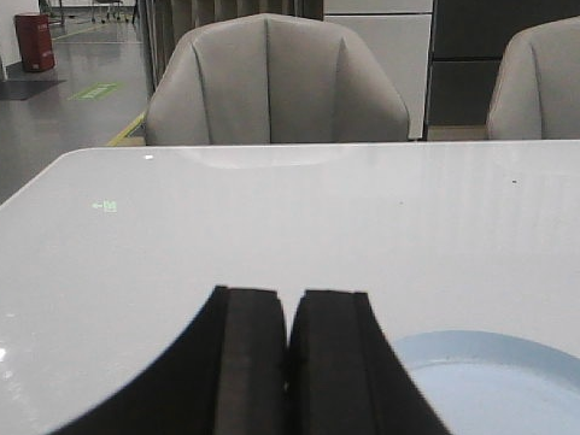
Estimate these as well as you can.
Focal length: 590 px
| the surface at (31,224) vs the surface at (308,319) closest | The surface at (308,319) |
| more distant: the plate at (532,421) or the surface at (411,393) | The plate at (532,421) |
| the surface at (308,319)–the surface at (31,224) distance | 630 mm |
| depth reading for the surface at (445,288) | 514 mm |
| viewer distance to the surface at (514,244) | 588 mm |
